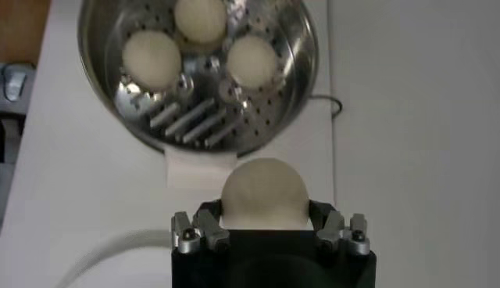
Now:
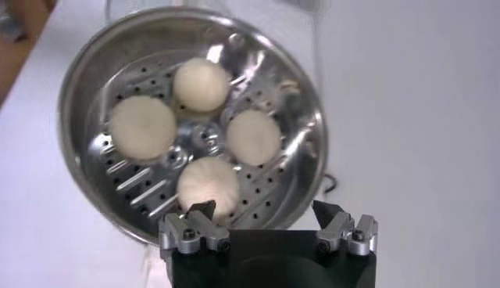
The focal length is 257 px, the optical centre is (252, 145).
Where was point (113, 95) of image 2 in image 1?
[123, 33]
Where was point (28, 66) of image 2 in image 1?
[51, 17]
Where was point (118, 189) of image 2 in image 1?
[138, 113]
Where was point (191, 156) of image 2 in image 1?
[197, 83]
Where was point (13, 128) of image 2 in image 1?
[52, 75]
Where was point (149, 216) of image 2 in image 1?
[165, 134]
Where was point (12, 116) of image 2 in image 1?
[48, 64]
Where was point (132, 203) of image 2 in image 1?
[151, 125]
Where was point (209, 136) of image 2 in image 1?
[212, 65]
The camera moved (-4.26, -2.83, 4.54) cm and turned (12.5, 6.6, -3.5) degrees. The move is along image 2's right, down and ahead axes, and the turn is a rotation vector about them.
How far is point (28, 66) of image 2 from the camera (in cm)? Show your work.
Match in image 1: (51, 17)
Lens distortion: small
Without the rotation = (51, 17) rotated by (-12.5, -6.6, 3.5) degrees = (27, 60)
Shift in y = 60 - 66 = -6 px, too small to triangulate
Depth by eye ≈ 44.8 cm
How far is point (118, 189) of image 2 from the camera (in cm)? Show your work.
Match in image 1: (138, 113)
Lens distortion: small
Without the rotation = (138, 113) rotated by (-12.5, -6.6, 3.5) degrees = (102, 161)
Shift in y = 161 - 189 = -28 px
Pixels from centre = 161 - 145 = 16 px
Depth = (focal length · move down - pixels from centre · move ahead) / shift = (257 · (-2.83) - 16 · 4.54) / (-28) = (-727.31 - 72.64) / (-28) = -799.95 / (-28) = 28.6 cm
